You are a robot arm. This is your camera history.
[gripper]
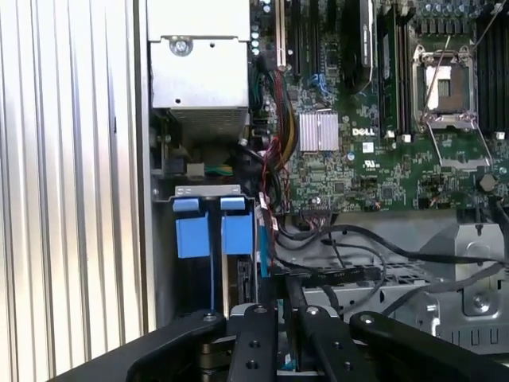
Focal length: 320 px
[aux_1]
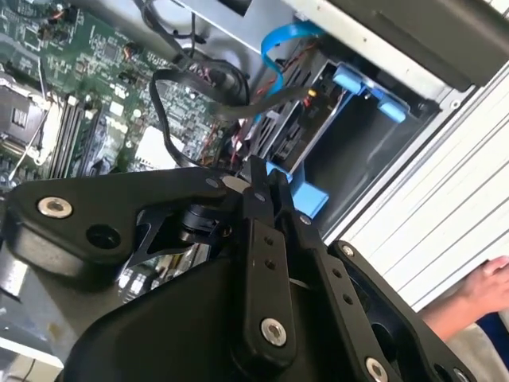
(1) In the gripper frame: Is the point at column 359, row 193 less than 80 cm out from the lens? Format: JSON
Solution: {"estimate": true}
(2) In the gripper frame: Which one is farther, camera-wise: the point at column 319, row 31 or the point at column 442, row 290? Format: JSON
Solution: {"estimate": "point at column 319, row 31"}
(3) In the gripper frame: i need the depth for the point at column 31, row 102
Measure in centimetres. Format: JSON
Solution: {"estimate_cm": 34.7}
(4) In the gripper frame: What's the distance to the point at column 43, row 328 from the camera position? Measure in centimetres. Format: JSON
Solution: {"estimate_cm": 34.8}
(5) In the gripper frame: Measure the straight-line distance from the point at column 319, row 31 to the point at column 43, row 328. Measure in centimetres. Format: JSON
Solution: {"estimate_cm": 45.7}
